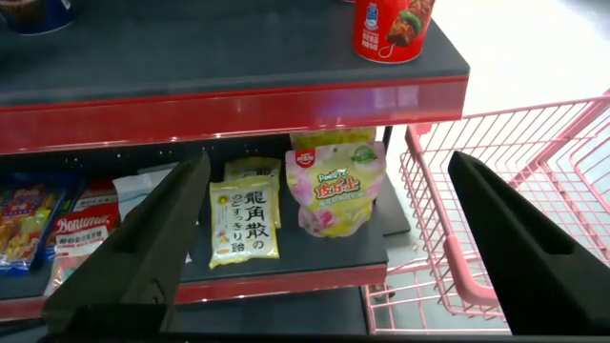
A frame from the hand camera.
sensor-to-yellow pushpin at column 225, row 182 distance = can't see any yellow pushpin
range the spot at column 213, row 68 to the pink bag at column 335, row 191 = 33.6 cm
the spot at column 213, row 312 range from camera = 93.3 cm
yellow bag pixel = column 246, row 224
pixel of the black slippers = not found
